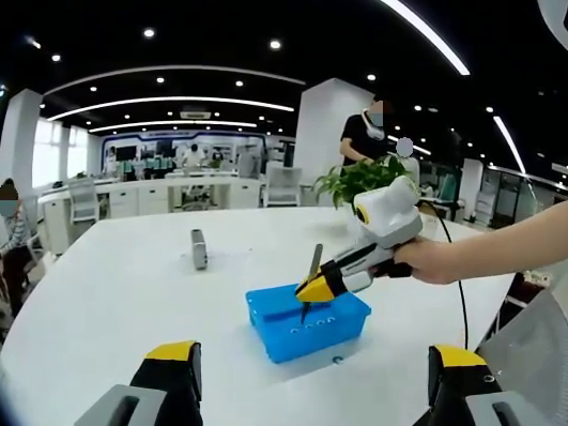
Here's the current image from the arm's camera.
estimated 3D distance, the surface at (233, 133) to the surface at (493, 176): 21.7 feet
more remote of the surface at (273, 154) and the surface at (303, 196): the surface at (273, 154)
the surface at (170, 154) depth: 16.1 feet
spatial distance the surface at (488, 262) to the surface at (274, 385): 1.0 feet
range to the surface at (488, 262): 0.6 feet
the surface at (274, 385) depth: 0.7 feet
sensor-to-surface at (493, 176) distance: 12.1 feet
camera depth of the surface at (233, 133): 17.6 feet
